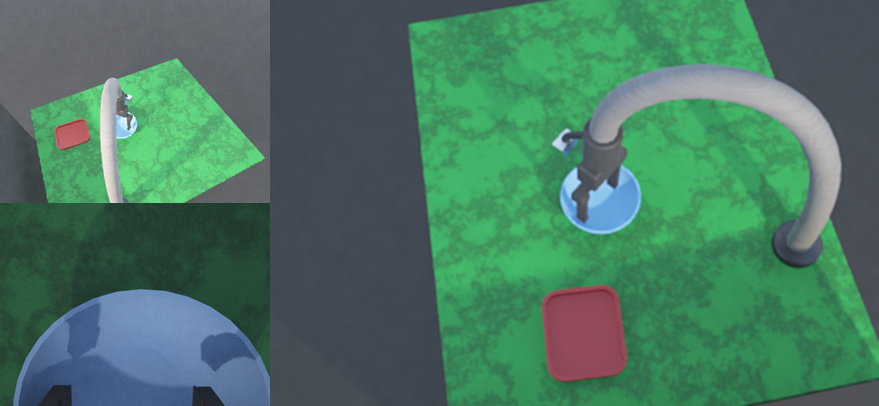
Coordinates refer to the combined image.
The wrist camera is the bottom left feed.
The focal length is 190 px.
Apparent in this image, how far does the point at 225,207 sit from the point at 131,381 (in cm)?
15.1

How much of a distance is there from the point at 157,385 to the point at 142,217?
13.0 centimetres

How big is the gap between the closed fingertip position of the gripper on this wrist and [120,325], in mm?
50

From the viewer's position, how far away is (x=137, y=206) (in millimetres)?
144

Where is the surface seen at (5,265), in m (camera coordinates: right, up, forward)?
(-0.101, 0.030, 0.149)

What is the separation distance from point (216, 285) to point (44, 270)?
0.441 feet

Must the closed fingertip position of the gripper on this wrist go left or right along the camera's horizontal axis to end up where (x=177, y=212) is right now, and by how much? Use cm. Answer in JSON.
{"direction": "right", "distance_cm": 3.4}

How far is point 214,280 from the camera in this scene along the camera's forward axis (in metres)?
0.147

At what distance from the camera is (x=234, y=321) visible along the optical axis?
0.150 m

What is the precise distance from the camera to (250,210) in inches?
5.60

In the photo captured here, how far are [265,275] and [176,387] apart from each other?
110mm

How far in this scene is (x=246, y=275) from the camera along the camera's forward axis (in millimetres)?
147

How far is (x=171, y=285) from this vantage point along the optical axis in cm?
14.8

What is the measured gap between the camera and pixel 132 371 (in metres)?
0.151

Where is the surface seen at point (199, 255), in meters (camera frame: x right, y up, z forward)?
(0.050, 0.038, 0.146)

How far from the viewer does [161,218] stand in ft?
0.472

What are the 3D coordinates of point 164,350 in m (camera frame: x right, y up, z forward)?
(0.023, -0.036, 0.149)

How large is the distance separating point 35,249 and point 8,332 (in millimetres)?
70

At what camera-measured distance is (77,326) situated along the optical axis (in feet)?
0.412

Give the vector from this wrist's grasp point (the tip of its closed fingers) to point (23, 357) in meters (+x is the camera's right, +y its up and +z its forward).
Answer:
(-0.090, 0.020, 0.029)

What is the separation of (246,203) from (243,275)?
2.09 inches
